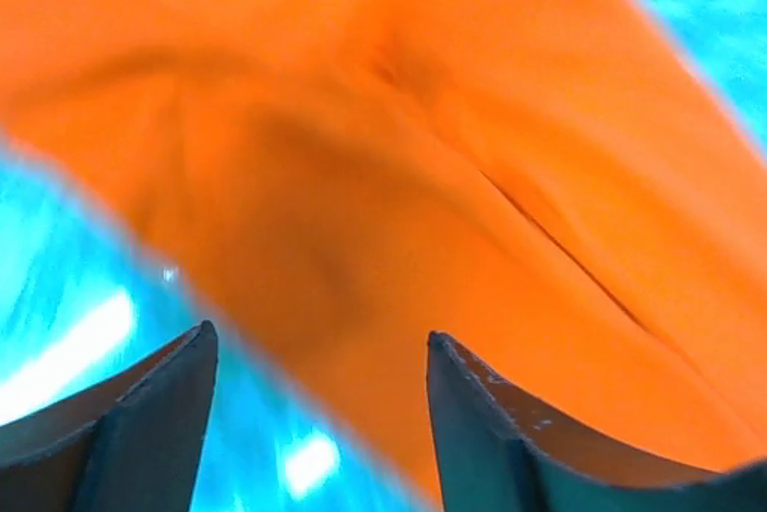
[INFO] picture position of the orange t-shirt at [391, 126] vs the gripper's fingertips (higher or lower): higher
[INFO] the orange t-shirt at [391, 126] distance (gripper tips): 10.6 cm
